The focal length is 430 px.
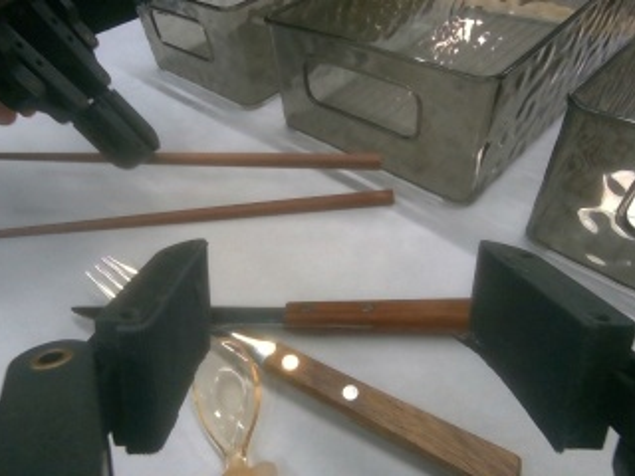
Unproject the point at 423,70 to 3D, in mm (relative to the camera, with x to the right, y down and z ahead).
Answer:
(49, -78, 203)

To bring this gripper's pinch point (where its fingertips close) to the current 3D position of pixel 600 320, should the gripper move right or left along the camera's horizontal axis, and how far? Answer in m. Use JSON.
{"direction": "right", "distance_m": 0.041}

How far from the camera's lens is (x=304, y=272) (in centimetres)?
22.3

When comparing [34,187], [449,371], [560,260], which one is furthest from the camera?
[34,187]

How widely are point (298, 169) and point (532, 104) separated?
0.455 feet

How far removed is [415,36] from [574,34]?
0.583ft

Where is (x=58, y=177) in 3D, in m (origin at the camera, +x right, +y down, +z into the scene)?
(-0.187, -0.044, 0.302)

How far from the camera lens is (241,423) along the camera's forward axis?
0.173m

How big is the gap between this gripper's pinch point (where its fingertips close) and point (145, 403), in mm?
59

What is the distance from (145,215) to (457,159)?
18.4cm

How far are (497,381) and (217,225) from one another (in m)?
0.166

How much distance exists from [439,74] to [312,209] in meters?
0.099

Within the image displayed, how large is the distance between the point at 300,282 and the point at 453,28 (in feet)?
1.015

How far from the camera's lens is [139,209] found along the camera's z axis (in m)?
0.269

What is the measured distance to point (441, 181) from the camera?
24.0cm

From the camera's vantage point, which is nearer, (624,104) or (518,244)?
(518,244)

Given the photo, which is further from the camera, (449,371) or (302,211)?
(302,211)

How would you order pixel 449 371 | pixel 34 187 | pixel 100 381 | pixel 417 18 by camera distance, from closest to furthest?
pixel 100 381
pixel 449 371
pixel 34 187
pixel 417 18

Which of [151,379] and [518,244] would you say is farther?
[518,244]

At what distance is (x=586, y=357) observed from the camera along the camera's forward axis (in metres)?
0.070

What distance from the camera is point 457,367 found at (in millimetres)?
181

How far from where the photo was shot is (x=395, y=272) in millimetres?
218

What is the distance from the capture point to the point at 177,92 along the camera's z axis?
371mm

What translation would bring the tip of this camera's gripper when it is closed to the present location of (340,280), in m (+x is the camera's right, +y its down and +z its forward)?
(0.007, 0.013, 0.104)

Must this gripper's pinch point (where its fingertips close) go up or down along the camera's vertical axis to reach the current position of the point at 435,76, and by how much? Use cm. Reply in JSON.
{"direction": "up", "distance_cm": 8.3}

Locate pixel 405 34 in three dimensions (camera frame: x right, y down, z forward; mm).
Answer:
(77, -178, 380)

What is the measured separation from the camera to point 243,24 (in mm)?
294
